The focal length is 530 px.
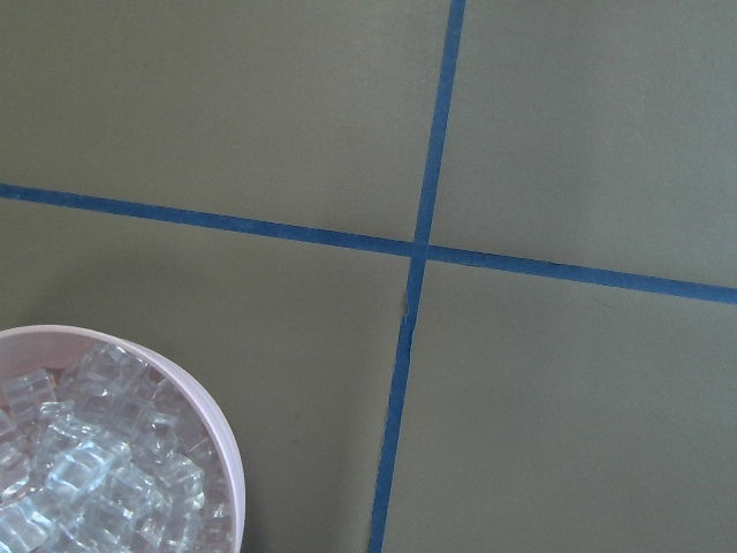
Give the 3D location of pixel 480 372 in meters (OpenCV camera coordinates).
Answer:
(0.073, 0.065, 0.352)

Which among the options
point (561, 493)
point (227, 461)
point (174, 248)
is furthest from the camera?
point (174, 248)

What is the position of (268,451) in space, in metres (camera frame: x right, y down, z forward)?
(-0.068, 0.118, 0.358)

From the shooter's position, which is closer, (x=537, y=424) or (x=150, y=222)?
(x=537, y=424)

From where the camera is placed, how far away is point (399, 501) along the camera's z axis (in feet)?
1.149

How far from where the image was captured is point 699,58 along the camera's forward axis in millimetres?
355

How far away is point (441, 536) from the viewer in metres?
0.347

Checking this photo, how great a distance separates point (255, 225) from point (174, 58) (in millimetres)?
136

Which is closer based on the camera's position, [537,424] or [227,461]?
[227,461]

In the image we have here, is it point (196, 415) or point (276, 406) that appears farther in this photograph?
point (276, 406)

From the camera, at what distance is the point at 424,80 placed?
367 mm

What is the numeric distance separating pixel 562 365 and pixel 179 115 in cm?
31.4

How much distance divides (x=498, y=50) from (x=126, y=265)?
298 millimetres

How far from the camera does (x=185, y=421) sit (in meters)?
0.308

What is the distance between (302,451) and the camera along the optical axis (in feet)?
1.169

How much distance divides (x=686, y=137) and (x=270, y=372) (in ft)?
1.047

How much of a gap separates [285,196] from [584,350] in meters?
0.225

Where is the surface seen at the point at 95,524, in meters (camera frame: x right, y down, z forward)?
(-0.154, 0.140, 0.298)

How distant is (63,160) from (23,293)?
0.099 m

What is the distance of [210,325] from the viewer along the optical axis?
366mm

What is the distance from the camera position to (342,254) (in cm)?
36.3

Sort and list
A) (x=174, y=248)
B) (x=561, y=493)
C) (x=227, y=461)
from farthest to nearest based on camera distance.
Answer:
1. (x=174, y=248)
2. (x=561, y=493)
3. (x=227, y=461)

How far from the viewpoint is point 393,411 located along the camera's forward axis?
1.161 ft
